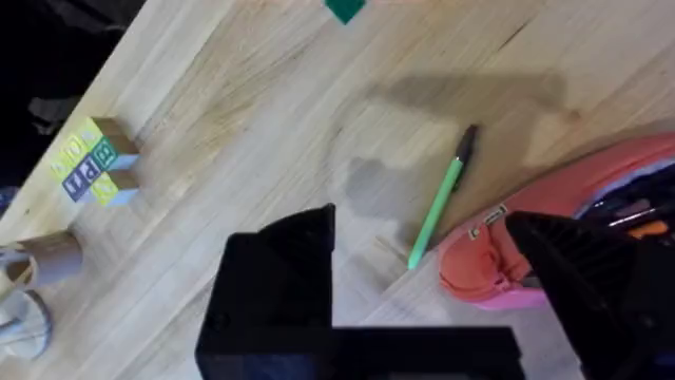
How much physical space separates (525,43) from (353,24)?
154mm

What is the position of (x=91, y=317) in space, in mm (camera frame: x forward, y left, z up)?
(494, 313, -158)

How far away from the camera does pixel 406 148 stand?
0.366 meters

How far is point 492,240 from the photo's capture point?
0.952 feet

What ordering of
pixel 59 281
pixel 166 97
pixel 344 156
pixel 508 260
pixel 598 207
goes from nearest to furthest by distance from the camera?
pixel 508 260, pixel 598 207, pixel 344 156, pixel 166 97, pixel 59 281

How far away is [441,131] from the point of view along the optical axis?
1.168 feet

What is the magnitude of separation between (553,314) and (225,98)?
15.11 inches

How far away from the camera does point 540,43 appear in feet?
1.070

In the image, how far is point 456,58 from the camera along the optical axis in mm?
345

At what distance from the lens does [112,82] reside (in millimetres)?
448

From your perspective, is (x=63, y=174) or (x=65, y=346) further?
(x=65, y=346)

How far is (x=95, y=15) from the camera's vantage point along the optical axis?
1.226 metres

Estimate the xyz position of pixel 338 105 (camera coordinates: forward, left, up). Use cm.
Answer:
(37.9, -0.4, 8.8)

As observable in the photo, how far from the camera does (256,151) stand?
0.408m

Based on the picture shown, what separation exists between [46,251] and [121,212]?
0.096m

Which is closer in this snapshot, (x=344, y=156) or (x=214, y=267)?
(x=344, y=156)

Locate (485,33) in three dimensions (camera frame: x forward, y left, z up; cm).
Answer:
(33.7, -13.2, 14.1)

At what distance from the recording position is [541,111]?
33.2 cm

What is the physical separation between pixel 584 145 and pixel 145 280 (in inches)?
19.09

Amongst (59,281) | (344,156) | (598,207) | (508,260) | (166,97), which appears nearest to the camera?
(508,260)

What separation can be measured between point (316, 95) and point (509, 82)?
0.177 meters

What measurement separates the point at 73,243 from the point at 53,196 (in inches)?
2.63

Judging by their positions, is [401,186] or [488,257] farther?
[401,186]
